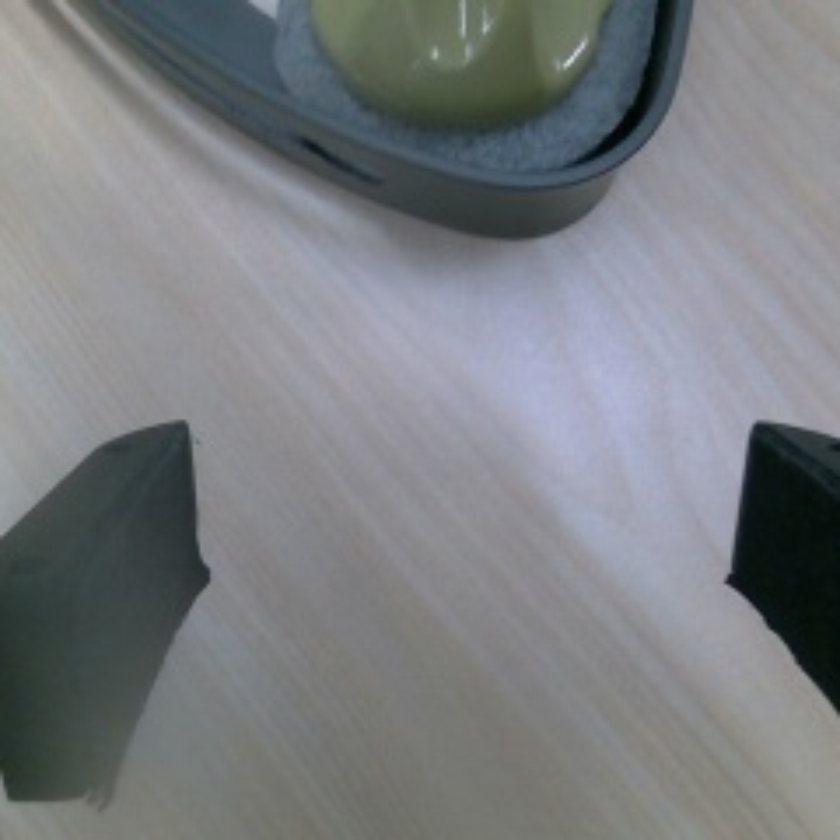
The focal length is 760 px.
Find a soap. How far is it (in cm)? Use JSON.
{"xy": [456, 40], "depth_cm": 14.1}
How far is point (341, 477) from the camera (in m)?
0.183
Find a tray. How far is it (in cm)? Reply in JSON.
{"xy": [362, 155], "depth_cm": 15.5}
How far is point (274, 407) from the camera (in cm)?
18.3
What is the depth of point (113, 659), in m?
0.074
